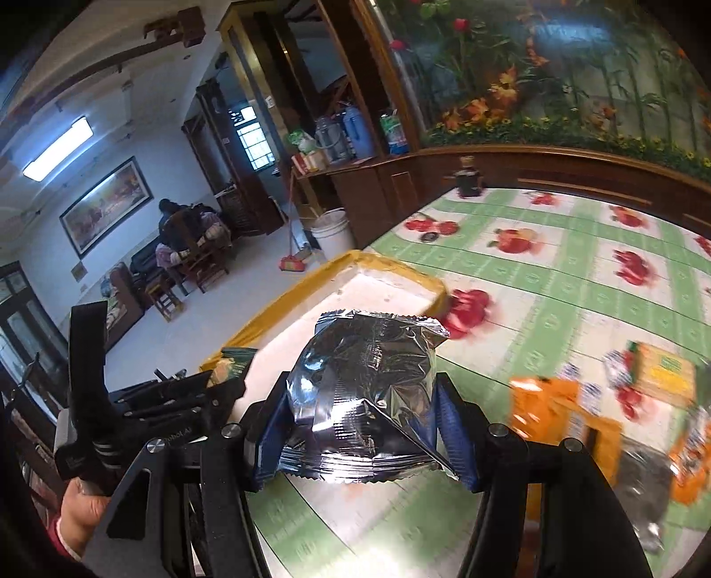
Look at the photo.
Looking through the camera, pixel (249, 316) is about 81 inches away.
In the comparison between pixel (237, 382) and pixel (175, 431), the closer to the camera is pixel (175, 431).
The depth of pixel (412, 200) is 59 inches.
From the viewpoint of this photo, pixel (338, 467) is 3 inches away.
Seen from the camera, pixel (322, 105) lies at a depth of 71 inches.
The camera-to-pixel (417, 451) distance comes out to 3 inches.
